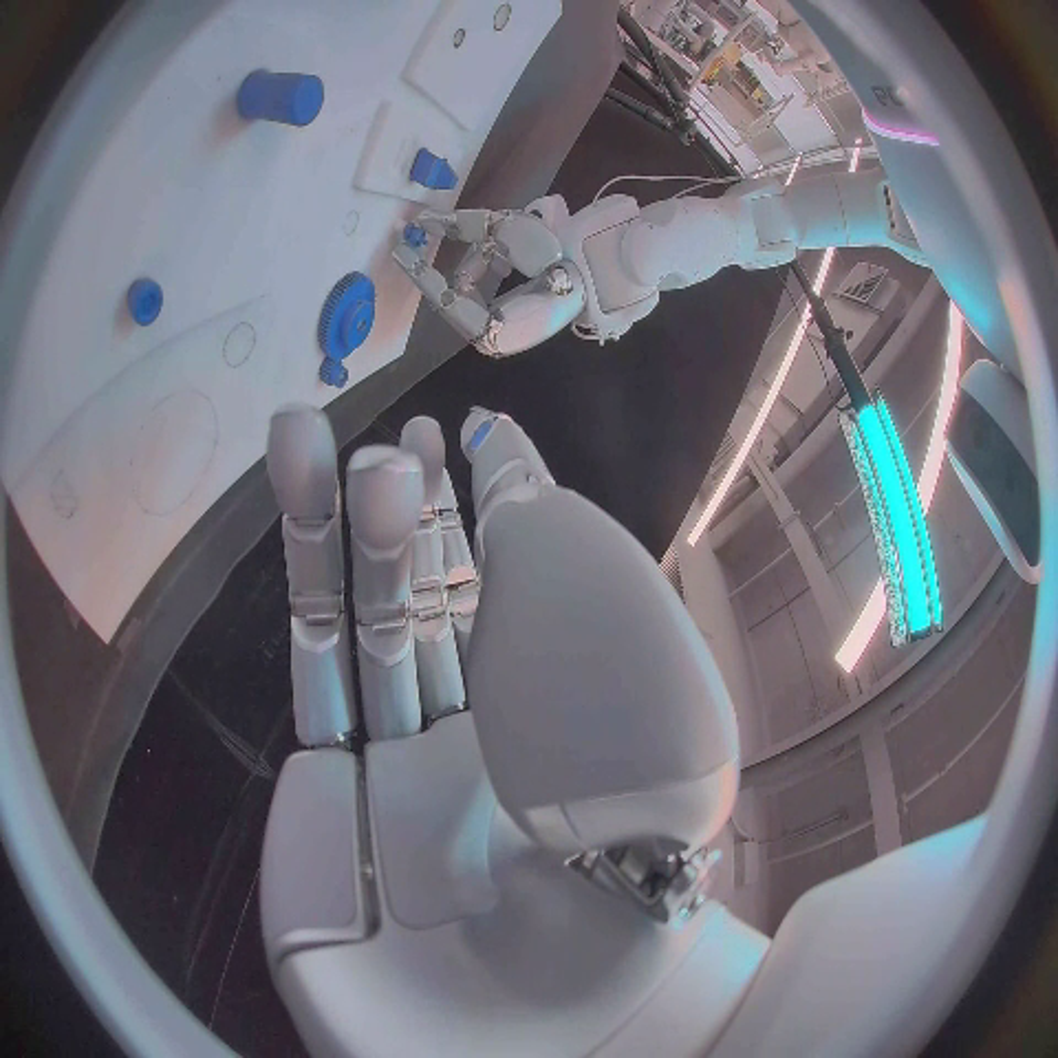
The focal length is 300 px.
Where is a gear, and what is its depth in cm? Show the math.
Position in the image: (344, 320)
Opposite edges: (346, 276), (346, 358)
Apparent size = 358 - 276 = 82 px
Real size ~ 5.6 cm
Depth = focal length * real size / apparent size = 300 * 5.6 / 82 = 20.5 cm
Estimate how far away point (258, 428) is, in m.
0.171
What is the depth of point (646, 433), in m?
0.988
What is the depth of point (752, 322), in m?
0.777
